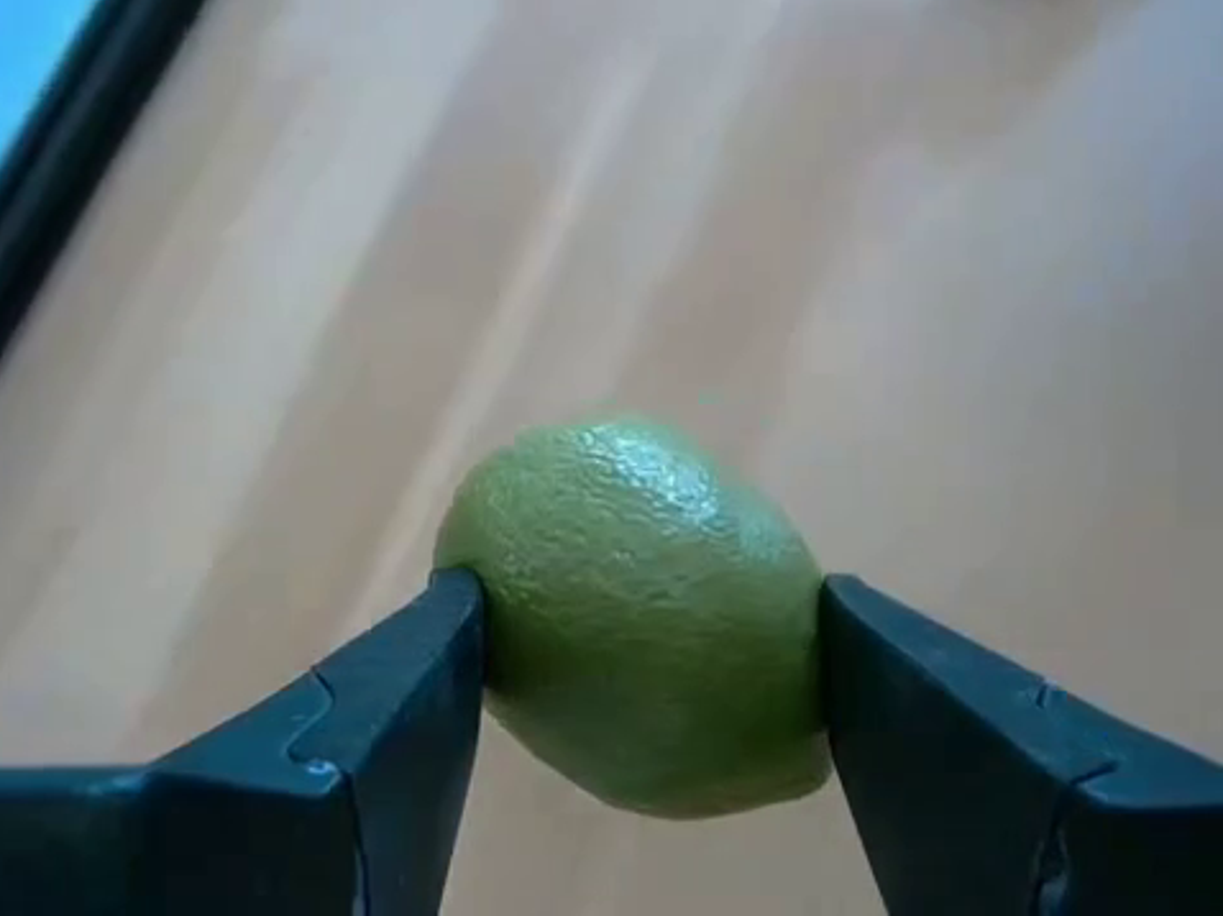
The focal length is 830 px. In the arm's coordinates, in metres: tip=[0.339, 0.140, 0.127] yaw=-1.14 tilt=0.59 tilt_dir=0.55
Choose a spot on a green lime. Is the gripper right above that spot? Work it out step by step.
Green lime: pixel (640, 561)
Spot straight below the gripper: (659, 607)
Gap right in the image ≈ -0.002 m
Gap up in the image ≈ 0.004 m
Image right, in the arm's axes = (cos(yaw), sin(yaw)) = (cos(-1.14), sin(-1.14)) = (0.418, -0.909)
Image up, in the arm's axes = (-sin(yaw), cos(yaw)) = (0.909, 0.418)
Move = gap right * image right + gap up * image up = -0.002 * (0.418, -0.909) + 0.004 * (0.909, 0.418) = (0.003, 0.003) m
Target = tip + move = (0.339, 0.140) + (0.003, 0.003) = (0.342, 0.143) m
Distance to move = sqrt(0.003^2 + 0.003^2) = 0.004 m
Lined up (within 0.02 m)? 0.004 < 0.02, so yes
